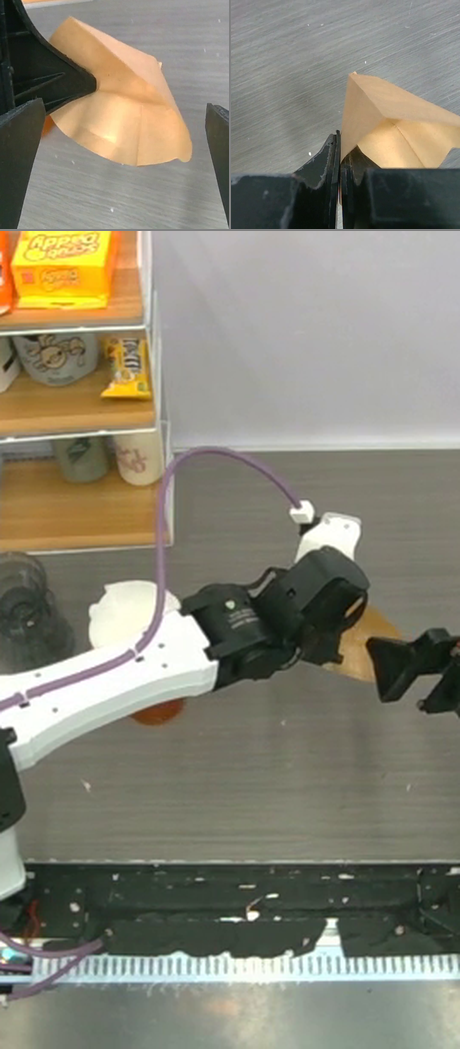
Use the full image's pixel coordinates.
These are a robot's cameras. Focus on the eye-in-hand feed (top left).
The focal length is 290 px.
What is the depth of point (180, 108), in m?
0.408
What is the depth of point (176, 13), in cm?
49.7
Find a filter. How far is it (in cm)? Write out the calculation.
Pixel: (131, 106)
Opposite edges: (94, 152), (143, 52)
Apparent span = √((143 − 94)² + (152 − 52)²) = 111 px
True span ≈ 8.6 cm
Depth = focal length × true span / apparent span = 290 × 8.6 / 111 = 22.5 cm
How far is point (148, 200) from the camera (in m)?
0.364
